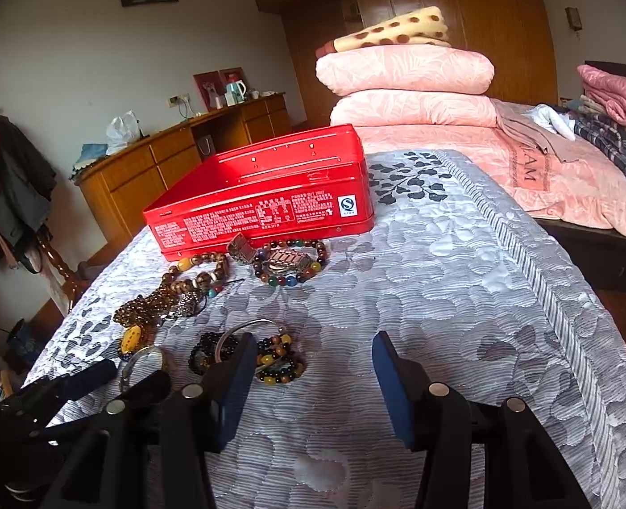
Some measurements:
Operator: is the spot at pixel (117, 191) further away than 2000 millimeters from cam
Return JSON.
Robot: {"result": false}
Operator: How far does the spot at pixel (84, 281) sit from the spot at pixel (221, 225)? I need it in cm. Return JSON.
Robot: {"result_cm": 153}
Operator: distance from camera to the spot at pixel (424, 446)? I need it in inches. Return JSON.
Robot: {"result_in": 2}
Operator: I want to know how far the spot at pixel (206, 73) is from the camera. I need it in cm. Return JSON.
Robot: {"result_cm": 218}
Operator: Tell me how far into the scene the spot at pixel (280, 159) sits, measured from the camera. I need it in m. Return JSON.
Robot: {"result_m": 0.44}
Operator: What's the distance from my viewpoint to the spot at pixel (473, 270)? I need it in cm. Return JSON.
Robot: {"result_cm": 18}
